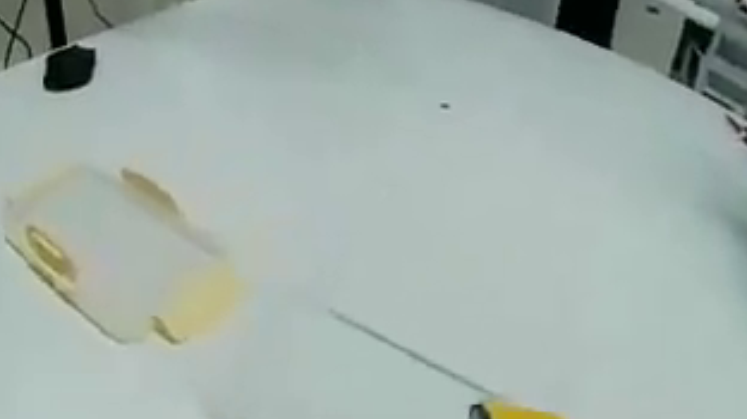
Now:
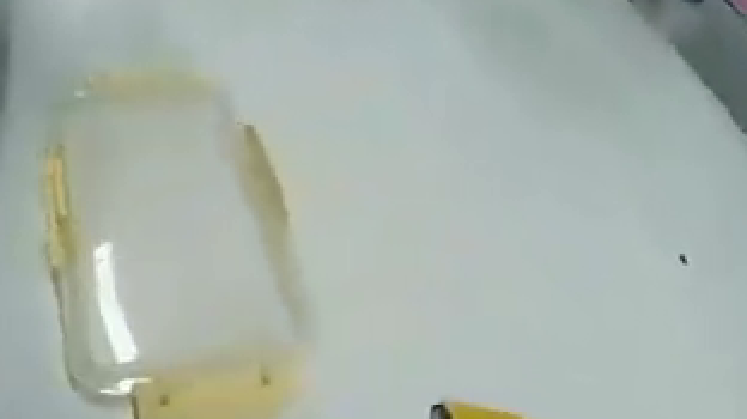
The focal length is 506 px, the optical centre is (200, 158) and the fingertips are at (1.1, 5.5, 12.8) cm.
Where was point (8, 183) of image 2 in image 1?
[2, 269]
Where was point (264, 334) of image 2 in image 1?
[202, 267]
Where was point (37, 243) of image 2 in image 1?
[43, 289]
